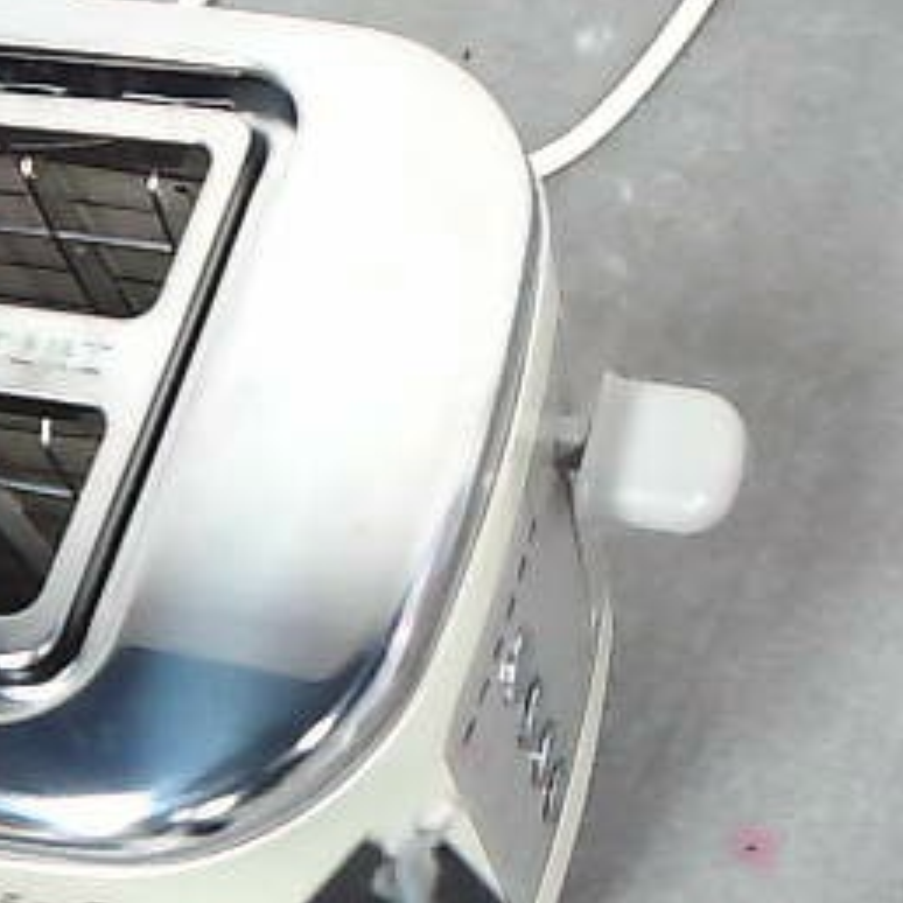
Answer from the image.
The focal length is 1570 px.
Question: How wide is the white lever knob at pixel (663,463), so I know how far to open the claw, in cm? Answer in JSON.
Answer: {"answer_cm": 2.7}

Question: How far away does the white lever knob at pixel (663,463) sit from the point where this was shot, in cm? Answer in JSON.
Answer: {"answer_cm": 27.9}

